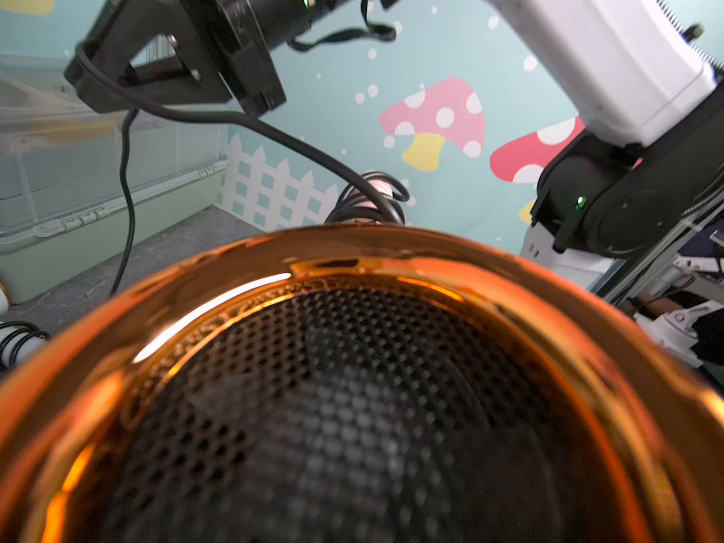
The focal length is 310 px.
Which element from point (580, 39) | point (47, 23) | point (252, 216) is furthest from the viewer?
point (252, 216)

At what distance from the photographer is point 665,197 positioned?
9.53 inches

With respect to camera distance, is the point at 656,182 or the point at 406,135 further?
the point at 406,135

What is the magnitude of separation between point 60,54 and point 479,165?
0.72 meters

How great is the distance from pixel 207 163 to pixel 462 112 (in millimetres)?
493

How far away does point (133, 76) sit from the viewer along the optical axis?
173 mm

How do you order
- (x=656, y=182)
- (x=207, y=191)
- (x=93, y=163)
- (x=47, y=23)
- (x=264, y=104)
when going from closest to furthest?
(x=264, y=104) < (x=656, y=182) < (x=93, y=163) < (x=47, y=23) < (x=207, y=191)

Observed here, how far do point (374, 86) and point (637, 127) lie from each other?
44.1cm

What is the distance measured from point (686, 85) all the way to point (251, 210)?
726mm

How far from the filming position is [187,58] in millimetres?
165

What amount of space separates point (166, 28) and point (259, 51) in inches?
1.84

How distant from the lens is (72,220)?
361mm

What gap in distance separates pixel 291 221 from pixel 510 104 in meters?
0.50

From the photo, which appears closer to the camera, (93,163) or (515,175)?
(93,163)

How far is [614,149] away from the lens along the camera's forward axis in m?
0.25

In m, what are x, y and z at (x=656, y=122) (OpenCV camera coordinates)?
(0.208, -0.100, 0.221)

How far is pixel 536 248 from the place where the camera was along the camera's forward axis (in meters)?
0.30

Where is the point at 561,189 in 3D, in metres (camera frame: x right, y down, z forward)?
(0.173, -0.068, 0.271)

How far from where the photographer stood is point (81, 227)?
0.38 m

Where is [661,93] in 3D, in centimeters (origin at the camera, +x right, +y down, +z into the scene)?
(20.4, -11.4, 21.2)

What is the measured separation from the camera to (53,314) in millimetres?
381

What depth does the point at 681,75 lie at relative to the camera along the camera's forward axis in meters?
0.21

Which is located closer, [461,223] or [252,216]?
[461,223]
